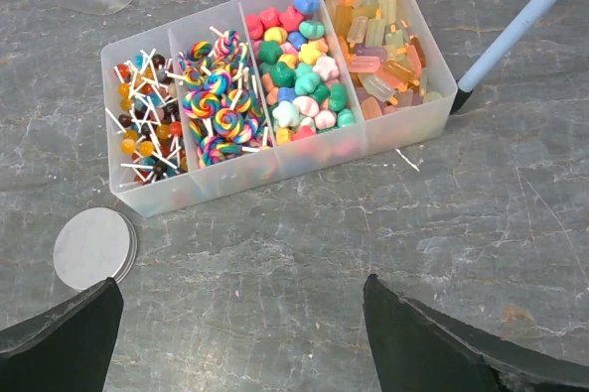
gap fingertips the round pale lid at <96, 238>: 29.4 centimeters
